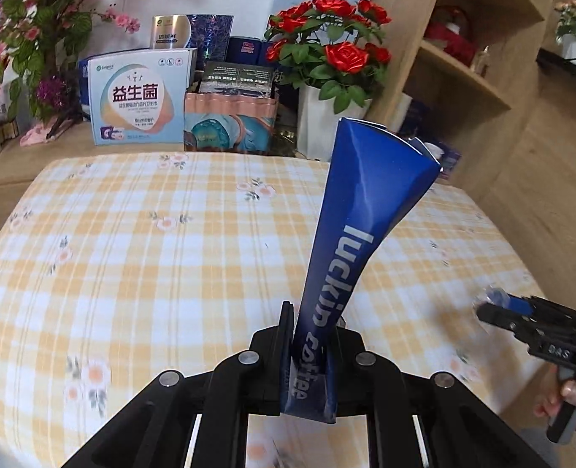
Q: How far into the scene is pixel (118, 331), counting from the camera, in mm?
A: 219 millimeters
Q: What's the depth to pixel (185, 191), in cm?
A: 40.3 centimeters
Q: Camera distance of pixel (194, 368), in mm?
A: 217 millimeters
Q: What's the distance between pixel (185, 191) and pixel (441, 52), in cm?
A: 60.9 centimeters
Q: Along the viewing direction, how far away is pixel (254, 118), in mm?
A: 498 millimeters
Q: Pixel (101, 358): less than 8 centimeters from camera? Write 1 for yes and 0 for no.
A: 0
